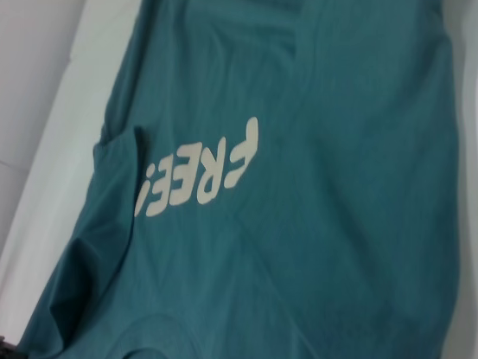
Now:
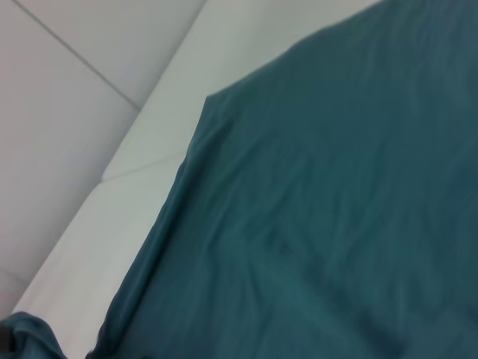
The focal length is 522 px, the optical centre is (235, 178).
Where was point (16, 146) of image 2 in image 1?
out of view
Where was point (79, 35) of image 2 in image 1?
out of view
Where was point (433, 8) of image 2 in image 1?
out of view
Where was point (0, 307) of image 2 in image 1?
[5, 201]
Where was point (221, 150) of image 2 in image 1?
out of view
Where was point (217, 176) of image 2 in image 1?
[163, 8]
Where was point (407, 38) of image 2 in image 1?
out of view
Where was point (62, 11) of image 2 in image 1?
out of view
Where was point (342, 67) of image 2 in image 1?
out of view
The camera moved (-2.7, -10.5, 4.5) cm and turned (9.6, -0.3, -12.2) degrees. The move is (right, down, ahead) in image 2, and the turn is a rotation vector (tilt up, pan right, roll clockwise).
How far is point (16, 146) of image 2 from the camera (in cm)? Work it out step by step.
Match in image 1: out of view, so can't triangulate
Estimated depth: about 92.0 cm
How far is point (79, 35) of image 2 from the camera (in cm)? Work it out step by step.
Match in image 1: out of view, so can't triangulate
Estimated depth: about 101.8 cm
